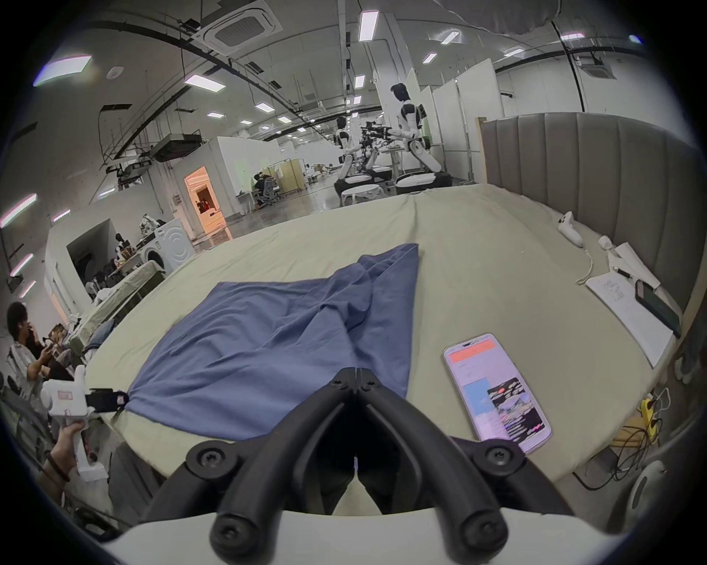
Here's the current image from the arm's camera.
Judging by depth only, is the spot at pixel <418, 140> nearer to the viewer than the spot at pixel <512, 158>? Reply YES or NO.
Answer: NO
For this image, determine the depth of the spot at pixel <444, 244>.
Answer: 462 mm
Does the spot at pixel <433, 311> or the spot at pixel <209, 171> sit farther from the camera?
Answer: the spot at pixel <209, 171>
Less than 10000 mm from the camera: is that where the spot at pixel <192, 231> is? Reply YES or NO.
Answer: YES
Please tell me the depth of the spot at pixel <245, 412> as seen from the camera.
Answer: 200 mm
